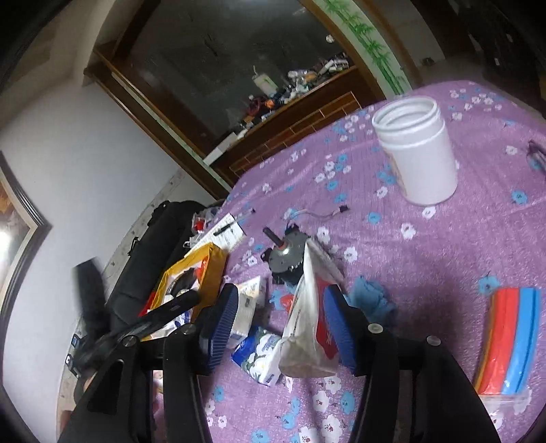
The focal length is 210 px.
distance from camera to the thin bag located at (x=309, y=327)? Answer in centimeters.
I'd estimate 14.8 cm.
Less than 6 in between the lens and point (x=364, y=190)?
no
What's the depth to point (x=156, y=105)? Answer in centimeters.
That's 115.4 cm.
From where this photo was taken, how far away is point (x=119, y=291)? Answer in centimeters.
101.1 cm or so.
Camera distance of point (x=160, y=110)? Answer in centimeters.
118.1 cm from the camera.
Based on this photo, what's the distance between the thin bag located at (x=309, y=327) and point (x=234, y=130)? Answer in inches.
Somewhere around 60.4 in.
